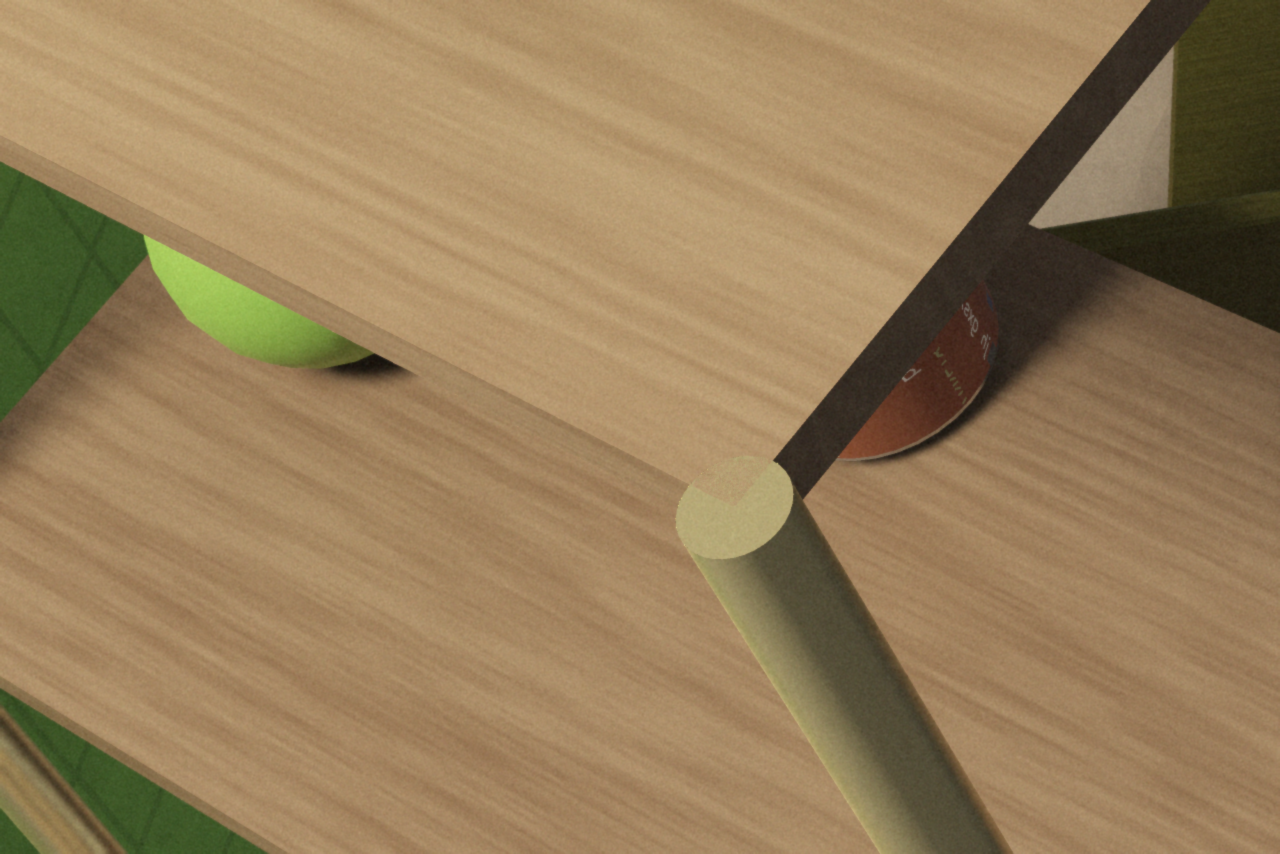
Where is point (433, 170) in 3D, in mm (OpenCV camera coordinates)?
(-28, -35, 688)

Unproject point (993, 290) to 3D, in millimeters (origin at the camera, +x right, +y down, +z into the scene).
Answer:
(73, -28, 1043)

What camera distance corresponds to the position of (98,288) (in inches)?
64.67

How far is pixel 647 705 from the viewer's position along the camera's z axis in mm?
1012

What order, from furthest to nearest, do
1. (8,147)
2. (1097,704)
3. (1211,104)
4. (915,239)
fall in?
1. (1211,104)
2. (1097,704)
3. (8,147)
4. (915,239)

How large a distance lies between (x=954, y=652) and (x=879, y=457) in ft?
0.179

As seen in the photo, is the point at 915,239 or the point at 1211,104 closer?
the point at 915,239

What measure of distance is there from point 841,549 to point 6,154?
32.2cm

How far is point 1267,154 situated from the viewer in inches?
56.71

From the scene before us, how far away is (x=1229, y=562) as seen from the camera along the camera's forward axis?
3.213 feet

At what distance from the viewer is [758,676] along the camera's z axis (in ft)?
3.300

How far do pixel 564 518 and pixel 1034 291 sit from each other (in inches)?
4.28

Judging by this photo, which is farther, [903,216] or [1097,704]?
[1097,704]

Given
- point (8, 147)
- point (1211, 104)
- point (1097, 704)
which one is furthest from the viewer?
point (1211, 104)

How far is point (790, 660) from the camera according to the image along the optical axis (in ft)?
2.118

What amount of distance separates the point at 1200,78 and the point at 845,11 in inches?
31.61

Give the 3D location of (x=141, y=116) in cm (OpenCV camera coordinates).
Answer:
(-7.1, -4.4, 71.7)

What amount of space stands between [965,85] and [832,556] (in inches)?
2.63

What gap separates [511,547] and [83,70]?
0.337m

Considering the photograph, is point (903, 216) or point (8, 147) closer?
point (903, 216)

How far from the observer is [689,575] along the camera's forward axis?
1.028 meters

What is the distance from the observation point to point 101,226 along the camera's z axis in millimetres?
1643

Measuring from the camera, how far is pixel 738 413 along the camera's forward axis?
642mm
